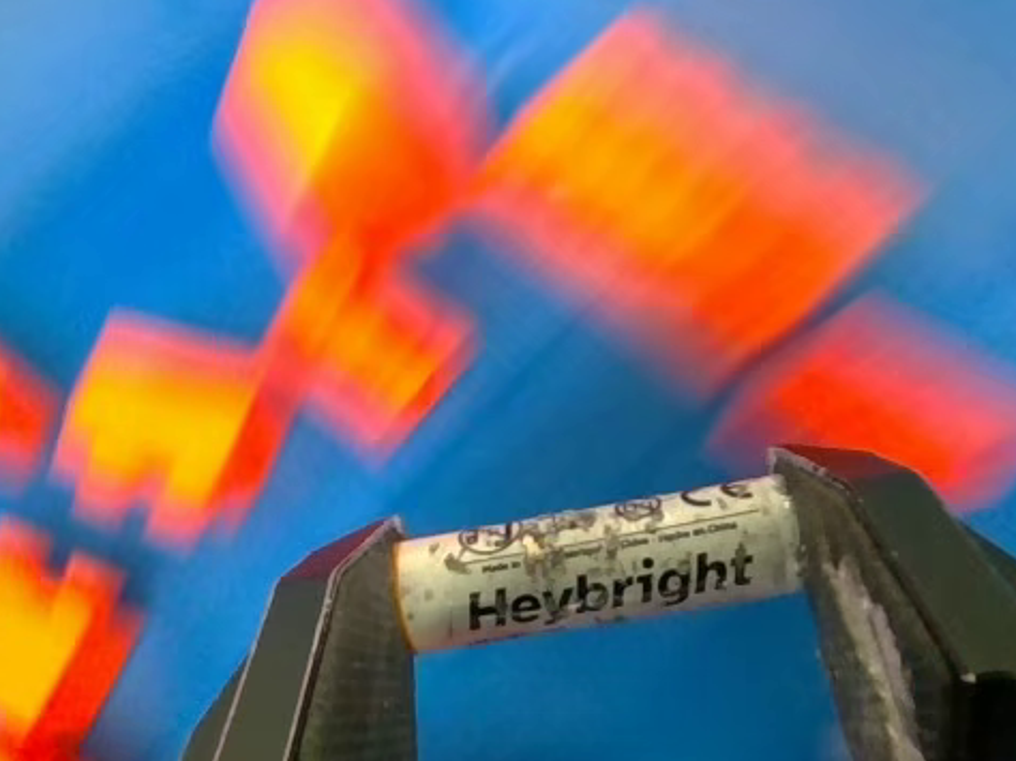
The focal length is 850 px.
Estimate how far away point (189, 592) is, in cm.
15.0
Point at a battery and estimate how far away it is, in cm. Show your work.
Position in the image: (723, 543)
Opposite edges: (400, 601), (796, 531)
Size in pixels = sqrt((796 - 400)^2 + (601 - 531)^2) = 402 px
Real size: about 4.5 cm
Depth = focal length * real size / size in pixels = 850 * 4.5 / 402 = 9.5 cm
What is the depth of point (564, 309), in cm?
15.7
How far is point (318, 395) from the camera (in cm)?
15.7
